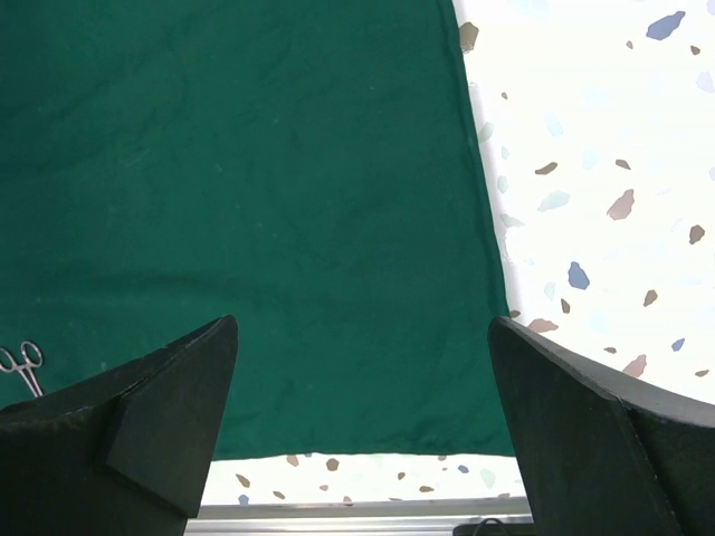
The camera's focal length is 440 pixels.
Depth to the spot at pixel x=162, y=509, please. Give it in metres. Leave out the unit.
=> 0.096
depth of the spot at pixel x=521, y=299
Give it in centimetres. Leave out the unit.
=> 31.6
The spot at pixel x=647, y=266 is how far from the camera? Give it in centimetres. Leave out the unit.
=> 29.0
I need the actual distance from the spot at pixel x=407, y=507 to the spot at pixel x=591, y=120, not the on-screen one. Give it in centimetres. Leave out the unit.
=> 35.3
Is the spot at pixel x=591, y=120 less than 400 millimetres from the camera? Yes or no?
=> Yes
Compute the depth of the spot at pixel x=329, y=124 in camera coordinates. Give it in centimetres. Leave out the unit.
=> 30.2
